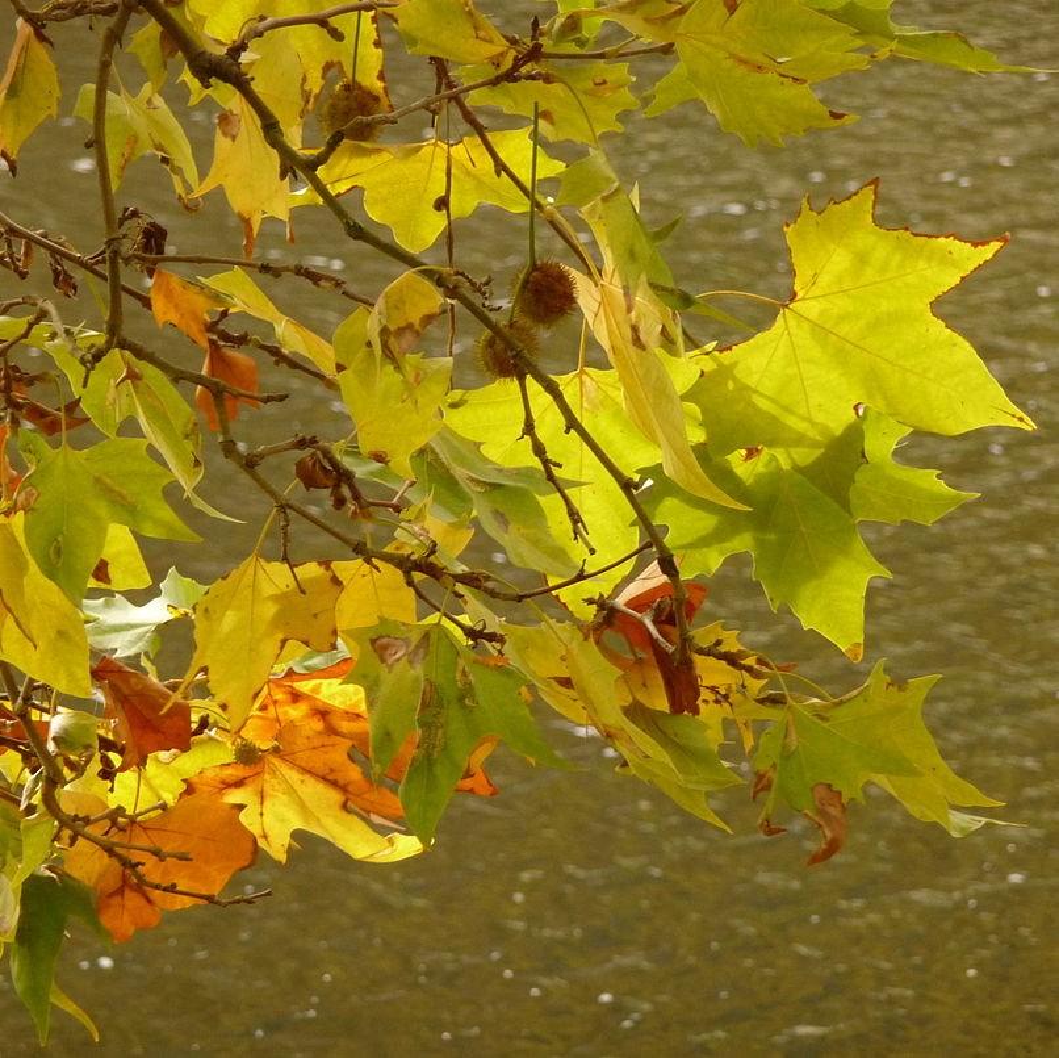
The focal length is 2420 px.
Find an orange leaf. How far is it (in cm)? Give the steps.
Pixel: (185, 875)
Edges: (96, 894), (243, 827)
Span in pixels = sqrt((243 - 96)**2 + (894 - 827)**2) = 162 px
True span ~ 8.3 cm
Distance = focal length * true span / span in pixels = 2420 * 8.3 / 162 = 124.0 cm
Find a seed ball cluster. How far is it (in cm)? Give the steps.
Pixel: (351, 109)
Edges: (323, 107), (380, 113)
Span in pixels = sqrt((380 - 323)**2 + (113 - 107)**2) = 57 px
True span ~ 2.8 cm
Distance = focal length * true span / span in pixels = 2420 * 2.8 / 57 = 118.9 cm
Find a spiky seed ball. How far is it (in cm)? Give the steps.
Pixel: (547, 293)
Edges: (535, 322), (559, 263)
Span in pixels = sqrt((559 - 535)**2 + (322 - 263)**2) = 64 px
True span ~ 2.9 cm
Distance = focal length * true span / span in pixels = 2420 * 2.9 / 64 = 109.7 cm
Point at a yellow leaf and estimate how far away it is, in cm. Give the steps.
Pixel: (647, 379)
Edges: (581, 276), (715, 502)
Span in pixels = sqrt((715 - 581)**2 + (502 - 276)**2) = 263 px
True span ~ 10.4 cm
Distance = focal length * true span / span in pixels = 2420 * 10.4 / 263 = 95.7 cm
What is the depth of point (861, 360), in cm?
112.9
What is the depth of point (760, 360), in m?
1.13
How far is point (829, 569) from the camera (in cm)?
113.9
